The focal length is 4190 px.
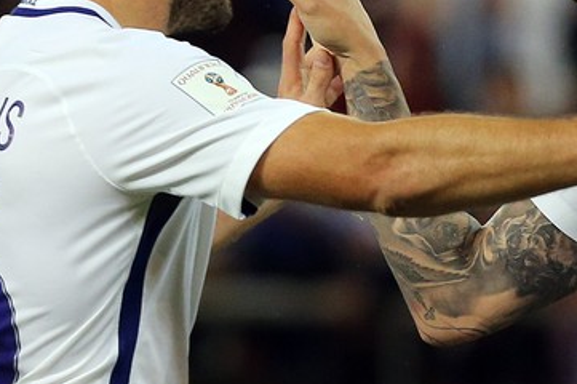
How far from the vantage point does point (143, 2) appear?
913 centimetres

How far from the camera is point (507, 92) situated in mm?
22492

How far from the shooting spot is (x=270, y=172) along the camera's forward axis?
818 centimetres

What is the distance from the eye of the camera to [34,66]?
873 centimetres

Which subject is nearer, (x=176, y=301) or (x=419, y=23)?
(x=176, y=301)

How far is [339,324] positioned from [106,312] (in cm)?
1181

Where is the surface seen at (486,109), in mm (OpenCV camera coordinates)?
(1061, -441, 22428)

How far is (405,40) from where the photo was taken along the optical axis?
23029 mm

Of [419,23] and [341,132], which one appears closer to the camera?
[341,132]

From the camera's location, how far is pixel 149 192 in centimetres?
856

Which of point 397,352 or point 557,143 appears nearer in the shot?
point 557,143

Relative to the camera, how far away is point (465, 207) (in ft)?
26.8

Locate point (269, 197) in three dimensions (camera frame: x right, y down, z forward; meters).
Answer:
(-0.04, 0.01, 8.33)

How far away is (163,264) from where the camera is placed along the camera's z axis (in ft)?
29.1

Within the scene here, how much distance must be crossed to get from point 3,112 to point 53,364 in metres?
0.54

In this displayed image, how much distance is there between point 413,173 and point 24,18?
4.50 feet

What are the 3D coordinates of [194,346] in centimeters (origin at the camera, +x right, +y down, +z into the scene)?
(-47, 77, 2092)

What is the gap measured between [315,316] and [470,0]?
11.1 ft

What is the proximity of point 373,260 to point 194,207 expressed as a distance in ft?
38.2

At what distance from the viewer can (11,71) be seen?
880 centimetres

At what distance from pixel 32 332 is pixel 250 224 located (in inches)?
93.5
